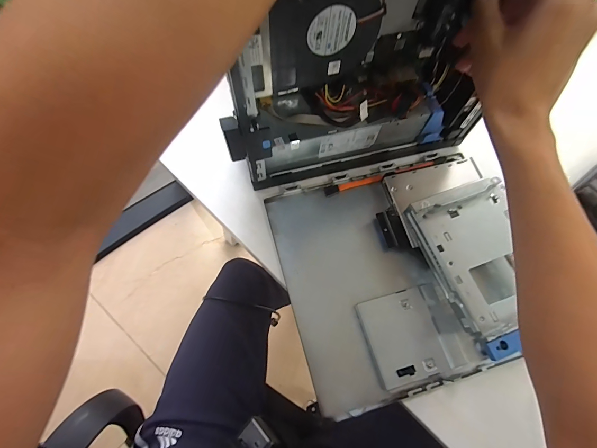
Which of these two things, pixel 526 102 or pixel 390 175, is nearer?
pixel 526 102

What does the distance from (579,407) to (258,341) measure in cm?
49.5

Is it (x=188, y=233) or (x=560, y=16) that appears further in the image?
(x=188, y=233)

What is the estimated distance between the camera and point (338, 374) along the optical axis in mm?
339

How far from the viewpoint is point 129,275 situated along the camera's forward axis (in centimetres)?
109.0

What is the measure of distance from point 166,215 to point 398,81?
1.032m

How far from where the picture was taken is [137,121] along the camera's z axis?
0.354ft

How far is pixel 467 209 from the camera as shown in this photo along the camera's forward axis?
0.364m

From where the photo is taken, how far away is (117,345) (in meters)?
1.009

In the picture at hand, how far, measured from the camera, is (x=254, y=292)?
2.074 feet

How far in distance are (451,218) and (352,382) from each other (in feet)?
0.710

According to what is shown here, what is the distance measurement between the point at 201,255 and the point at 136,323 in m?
0.310

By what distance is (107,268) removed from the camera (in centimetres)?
108.4

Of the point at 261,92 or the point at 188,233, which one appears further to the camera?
the point at 188,233

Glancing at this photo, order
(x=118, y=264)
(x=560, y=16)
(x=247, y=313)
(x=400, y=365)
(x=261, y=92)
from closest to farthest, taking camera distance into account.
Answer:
(x=560, y=16) → (x=261, y=92) → (x=400, y=365) → (x=247, y=313) → (x=118, y=264)

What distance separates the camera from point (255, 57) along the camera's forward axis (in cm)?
25.4

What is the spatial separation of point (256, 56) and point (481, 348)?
38.2cm

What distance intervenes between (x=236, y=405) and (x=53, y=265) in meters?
0.473

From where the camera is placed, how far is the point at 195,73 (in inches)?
4.81

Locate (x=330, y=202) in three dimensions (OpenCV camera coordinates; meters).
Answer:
(0.043, -0.029, 0.418)

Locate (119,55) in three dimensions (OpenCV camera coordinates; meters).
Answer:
(-0.054, -0.050, 0.092)

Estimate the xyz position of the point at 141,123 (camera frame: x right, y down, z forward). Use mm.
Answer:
(-56, -36, 110)

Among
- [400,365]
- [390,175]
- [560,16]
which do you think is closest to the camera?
[560,16]
